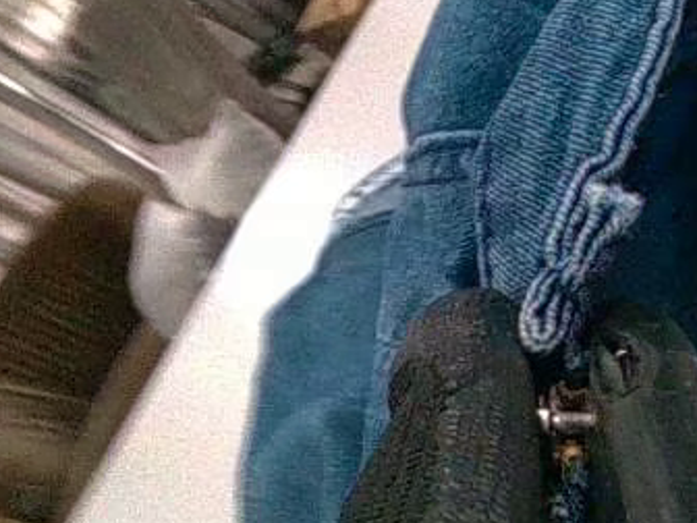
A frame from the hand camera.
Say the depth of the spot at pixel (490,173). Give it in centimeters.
11.0 cm
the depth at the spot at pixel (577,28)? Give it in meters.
0.105 m
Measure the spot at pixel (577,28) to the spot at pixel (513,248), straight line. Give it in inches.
1.2 in
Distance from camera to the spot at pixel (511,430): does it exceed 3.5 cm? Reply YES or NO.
YES
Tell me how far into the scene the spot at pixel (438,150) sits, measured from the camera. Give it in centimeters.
13.7 cm
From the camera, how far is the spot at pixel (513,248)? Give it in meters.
0.099 m
